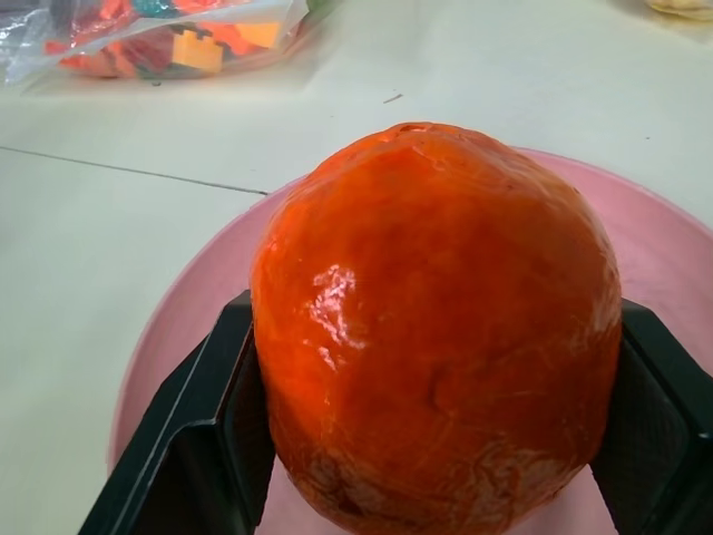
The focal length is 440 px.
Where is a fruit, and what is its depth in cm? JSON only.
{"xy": [435, 336], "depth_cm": 5.6}
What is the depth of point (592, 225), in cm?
6.7
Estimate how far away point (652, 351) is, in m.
0.065
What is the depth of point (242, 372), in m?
0.065
